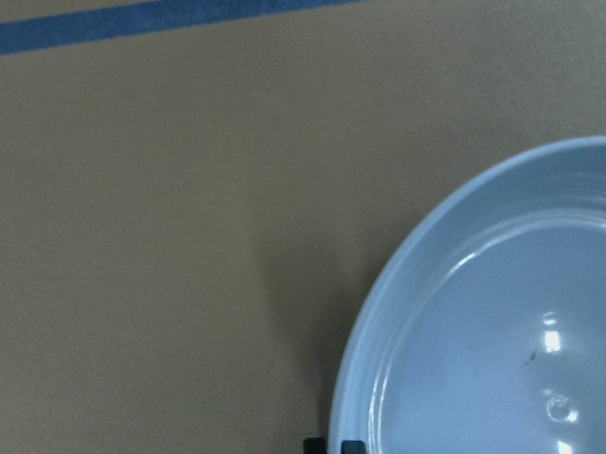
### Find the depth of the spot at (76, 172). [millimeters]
Depth: 143 mm.

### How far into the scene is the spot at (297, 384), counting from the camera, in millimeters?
The depth is 158 mm.

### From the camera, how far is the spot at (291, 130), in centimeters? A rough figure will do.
Roughly 15 cm.

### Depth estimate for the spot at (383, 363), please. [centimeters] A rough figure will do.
Estimated at 16 cm.

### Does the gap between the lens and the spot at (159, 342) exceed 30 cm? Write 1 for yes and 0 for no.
0

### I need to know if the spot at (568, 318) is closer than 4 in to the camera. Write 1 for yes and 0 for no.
0

